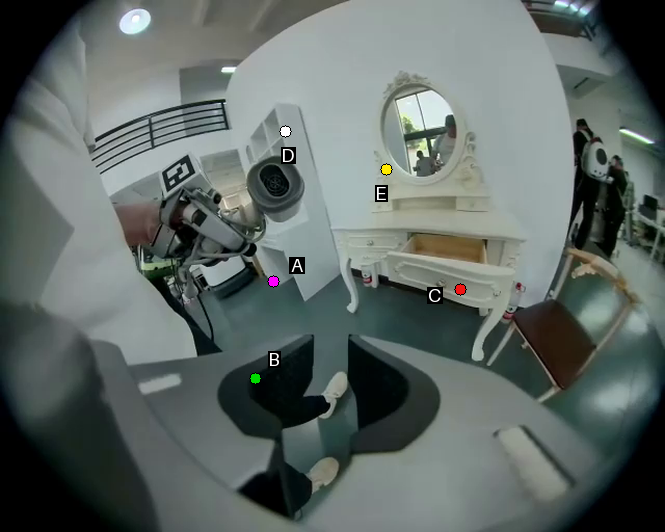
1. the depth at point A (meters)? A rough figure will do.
2.12m
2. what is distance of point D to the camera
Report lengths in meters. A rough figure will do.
1.15m
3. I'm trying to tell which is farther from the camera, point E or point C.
Point E
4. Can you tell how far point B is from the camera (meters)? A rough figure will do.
0.06m
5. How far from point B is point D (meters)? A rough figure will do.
1.70m
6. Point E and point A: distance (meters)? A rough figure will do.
1.90m
